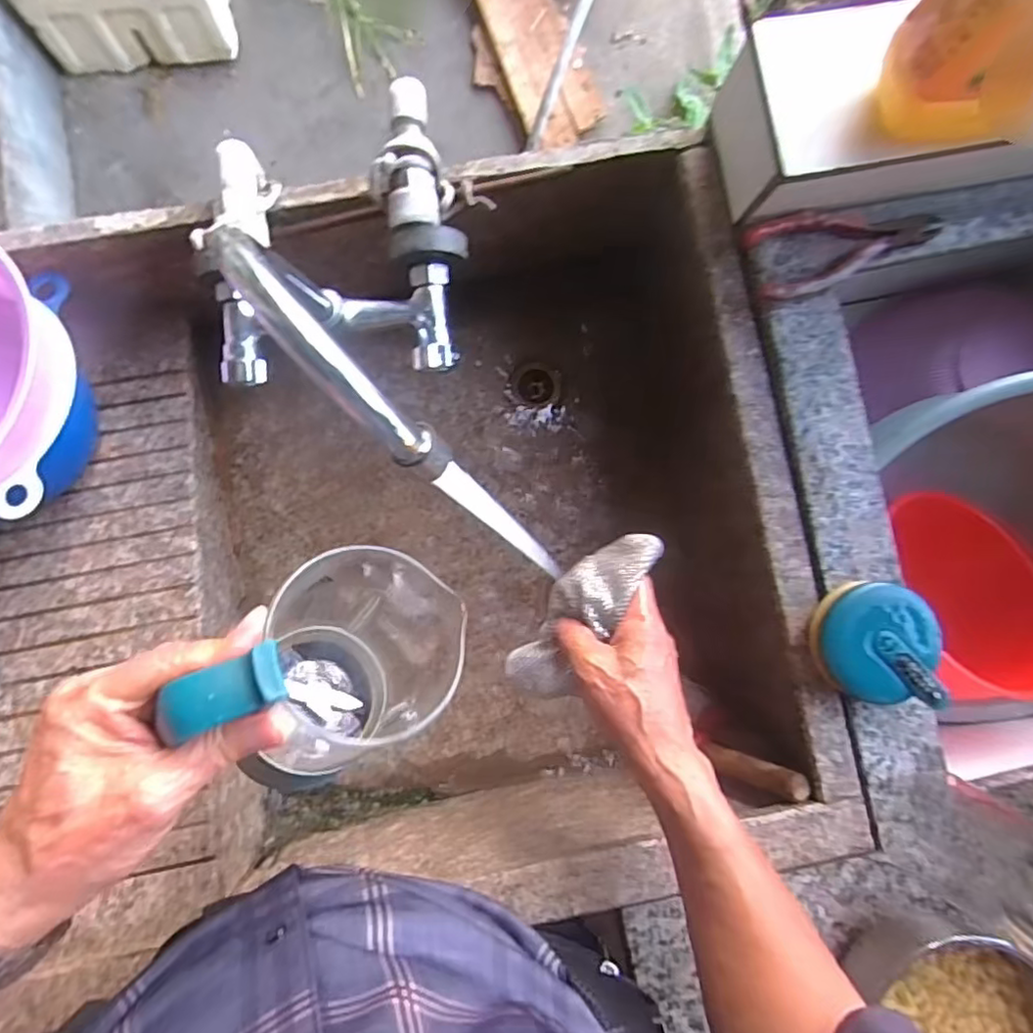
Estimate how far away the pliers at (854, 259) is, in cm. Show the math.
Edges: (762, 283), (930, 240)
Real size parallel to the image plane ≈ 13.4 cm
Size in the image = sqrt((930 - 762)^2 + (283 - 240)^2) = 173 px
Focal length ≈ 630 px
Distance from the camera = focal length * real size / size in the image = 630 * 13.4 / 173 = 48.8 cm
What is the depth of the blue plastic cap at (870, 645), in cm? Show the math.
Edges: (810, 645), (942, 645)
Real size parallel to the image plane ≈ 9.8 cm
Size in the image = 942 - 810 = 132 px
Distance from the camera = focal length * real size / size in the image = 630 * 9.8 / 132 = 46.8 cm
